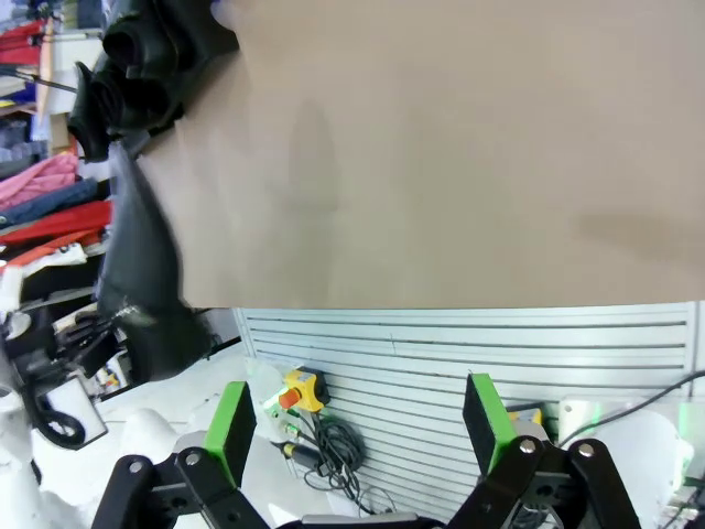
depth of the surface at (567, 271)

Its depth is about 0.333 meters.

What depth would a depth sensor at the camera report for the surface at (402, 406)?

Looks like 0.727 meters.

i need the depth for the surface at (171, 384)

Estimated at 1.098 meters.

The surface at (576, 176) vs the surface at (184, 180): is the first one nearer the camera?

Yes

What's the difference between how far the surface at (273, 161) is and how far the surface at (432, 123) is from the camera?

Around 0.173 meters, I think.

Compute the norm of the vector from the surface at (171, 384) to the surface at (576, 176).

I'd say 1.167 meters.

What's the as-the-crow-flies distance from the surface at (184, 180) to the surface at (567, 271)?

Just about 0.700 meters.

How long would a straight line from the surface at (273, 161) to the surface at (432, 123) be?

My estimate is 0.259 meters.

